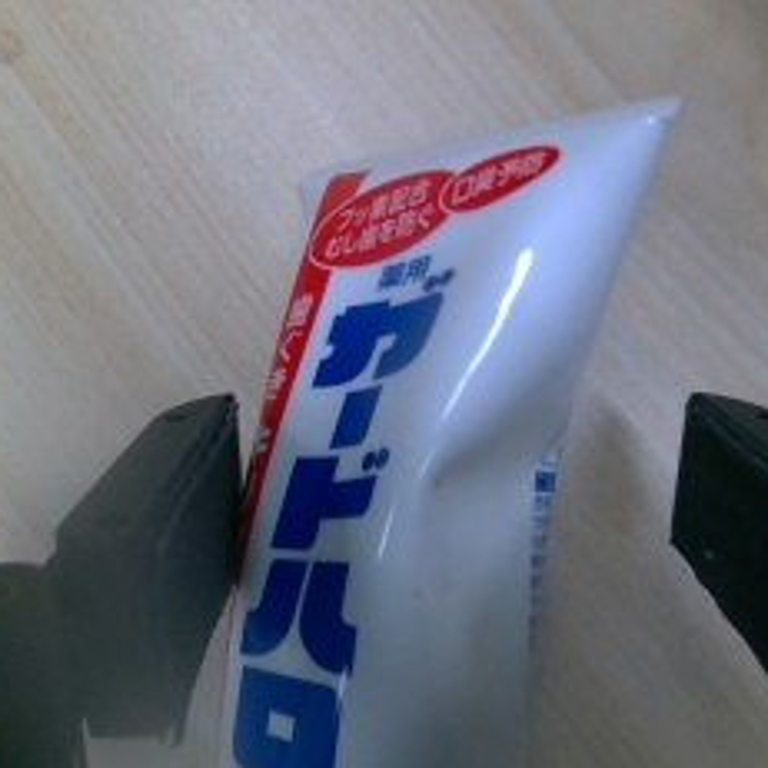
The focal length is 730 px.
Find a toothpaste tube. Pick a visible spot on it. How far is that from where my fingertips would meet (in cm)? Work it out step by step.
Where the fingertips would meet: pixel (451, 440), depth ≈ 11.2 cm
Toothpaste tube: pixel (467, 241), depth ≈ 9.0 cm
Ahead = object depth - fingertip depth = 9.0 - 11.2 = -2.2 cm
Right of the fingertips ≈ 0.0 cm
Down from the fingertips ≈ -2.6 cm
Distance = sqrt(ahead^2 + right^2 + down^2) = sqrt((-2.2)^2 + 0.0^2 + (-2.6)^2) = 3.4 cm
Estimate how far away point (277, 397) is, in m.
0.091
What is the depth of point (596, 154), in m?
0.081
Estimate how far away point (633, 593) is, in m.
0.120
